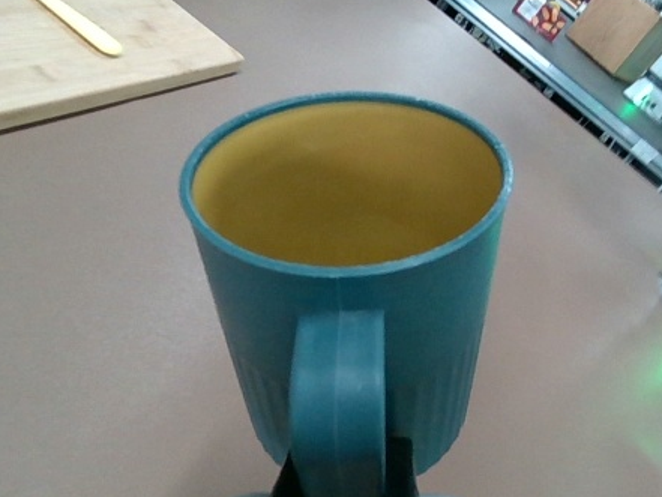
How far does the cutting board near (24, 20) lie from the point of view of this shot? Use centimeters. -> 46.2 cm.
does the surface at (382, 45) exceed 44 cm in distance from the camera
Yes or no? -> Yes.
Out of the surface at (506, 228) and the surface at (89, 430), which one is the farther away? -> The surface at (506, 228).
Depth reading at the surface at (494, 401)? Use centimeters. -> 44.1 cm.
